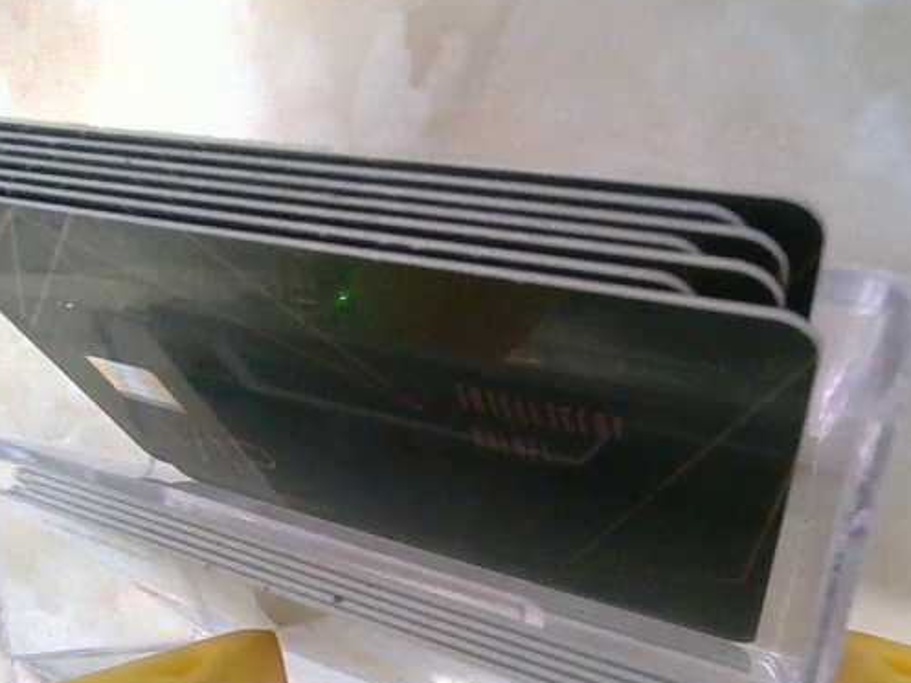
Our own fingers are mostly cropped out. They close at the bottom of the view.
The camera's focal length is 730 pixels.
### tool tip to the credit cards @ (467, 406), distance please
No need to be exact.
5 centimetres

